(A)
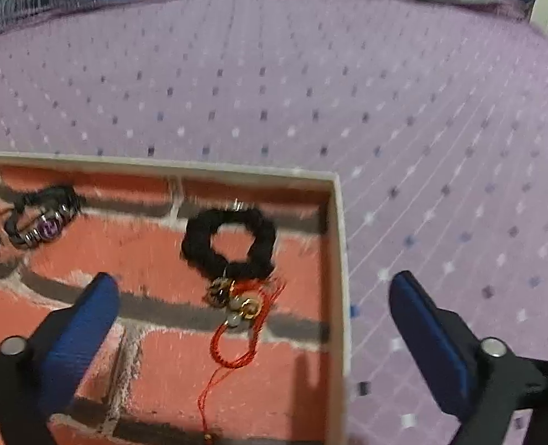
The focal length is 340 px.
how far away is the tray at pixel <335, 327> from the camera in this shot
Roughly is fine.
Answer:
It's about 19 cm away.
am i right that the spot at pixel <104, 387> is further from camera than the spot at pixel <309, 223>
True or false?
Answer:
False
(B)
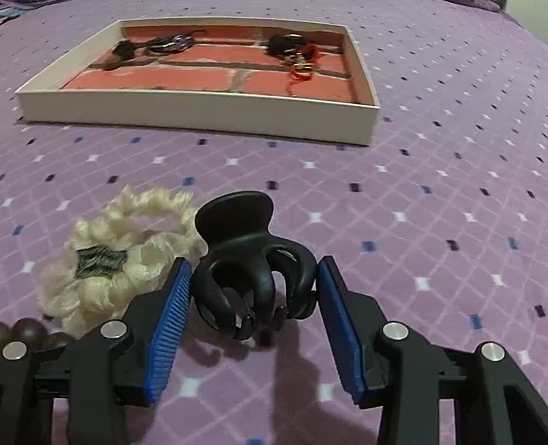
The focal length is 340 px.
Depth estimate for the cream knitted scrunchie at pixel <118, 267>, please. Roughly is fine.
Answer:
The camera is 14 cm from the cream knitted scrunchie at pixel <118, 267>.
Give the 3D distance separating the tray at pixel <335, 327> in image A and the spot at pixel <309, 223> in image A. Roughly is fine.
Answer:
Estimated: 9 cm.
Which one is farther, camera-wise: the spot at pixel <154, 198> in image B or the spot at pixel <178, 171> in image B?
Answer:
The farther one is the spot at pixel <178, 171> in image B.
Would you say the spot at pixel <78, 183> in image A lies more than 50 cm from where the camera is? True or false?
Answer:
False
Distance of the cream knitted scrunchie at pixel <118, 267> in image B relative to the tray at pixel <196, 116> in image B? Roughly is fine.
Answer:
That's roughly 15 cm.
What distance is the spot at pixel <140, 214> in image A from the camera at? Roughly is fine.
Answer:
Close to 25 cm.
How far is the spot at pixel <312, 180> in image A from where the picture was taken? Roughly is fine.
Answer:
Maybe 24 cm.
